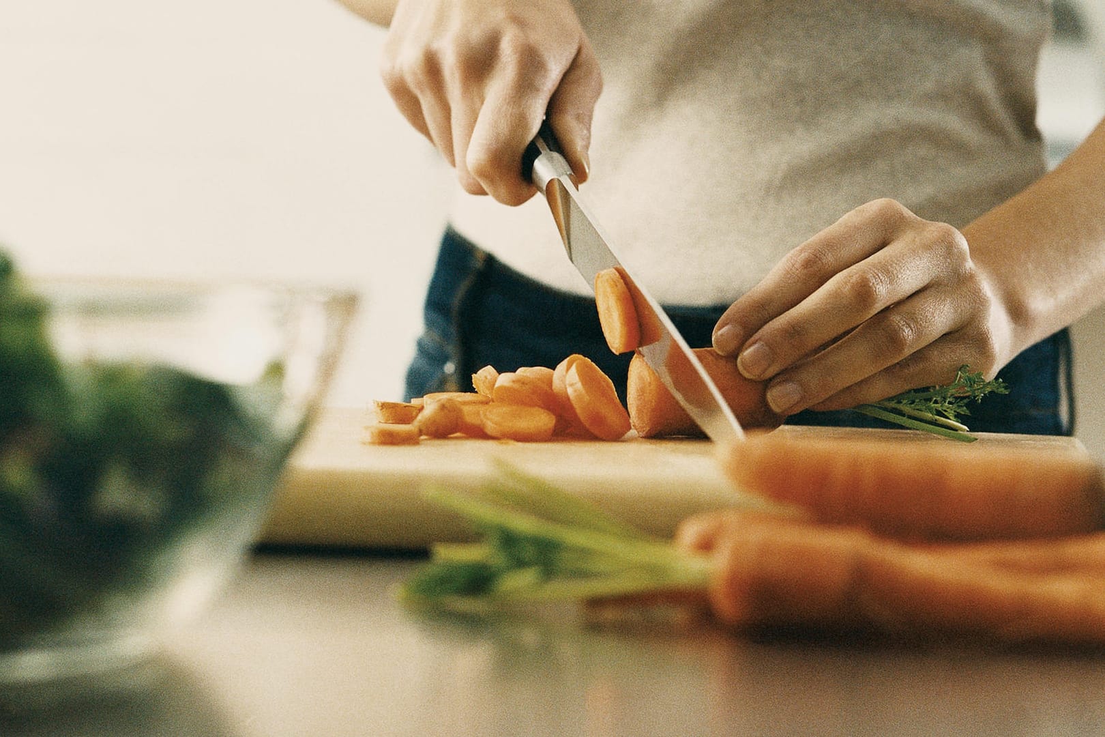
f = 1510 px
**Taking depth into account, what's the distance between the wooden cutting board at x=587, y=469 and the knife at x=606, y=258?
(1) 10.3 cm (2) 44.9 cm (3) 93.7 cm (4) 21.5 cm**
4

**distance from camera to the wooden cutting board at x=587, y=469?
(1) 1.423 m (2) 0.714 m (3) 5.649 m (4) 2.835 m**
2

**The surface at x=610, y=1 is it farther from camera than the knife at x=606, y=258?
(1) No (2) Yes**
2

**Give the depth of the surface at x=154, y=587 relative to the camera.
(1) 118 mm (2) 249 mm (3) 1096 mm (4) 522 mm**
4

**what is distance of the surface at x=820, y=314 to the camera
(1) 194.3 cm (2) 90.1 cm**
2

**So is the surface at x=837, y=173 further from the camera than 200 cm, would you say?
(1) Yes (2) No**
2

